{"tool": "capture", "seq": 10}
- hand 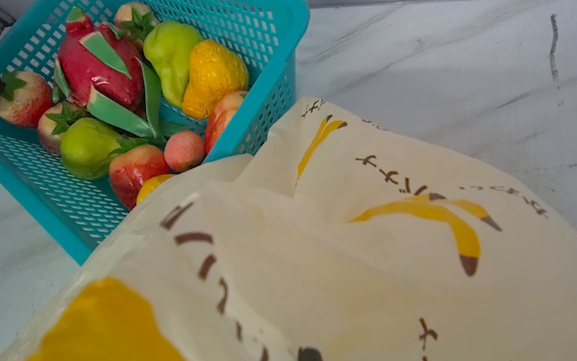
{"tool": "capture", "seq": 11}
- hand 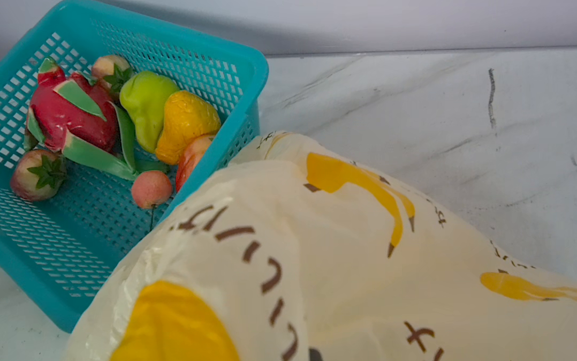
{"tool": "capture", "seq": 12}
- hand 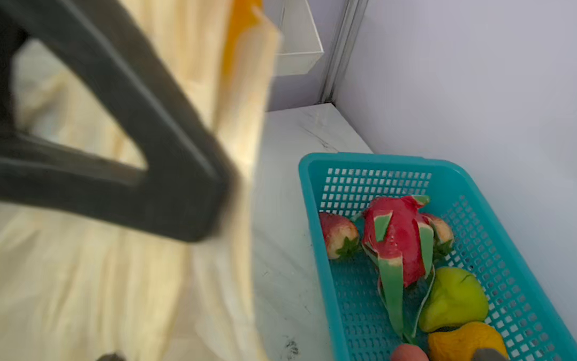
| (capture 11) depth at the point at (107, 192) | 442 millimeters |
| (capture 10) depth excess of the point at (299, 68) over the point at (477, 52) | 58 millimeters |
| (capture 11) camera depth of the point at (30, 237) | 355 millimeters |
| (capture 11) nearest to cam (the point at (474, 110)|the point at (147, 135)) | the point at (474, 110) |
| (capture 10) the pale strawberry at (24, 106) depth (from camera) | 399 millimeters |
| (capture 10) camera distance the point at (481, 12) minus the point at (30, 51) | -72 millimeters |
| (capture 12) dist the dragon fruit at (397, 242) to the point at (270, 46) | 427 millimeters |
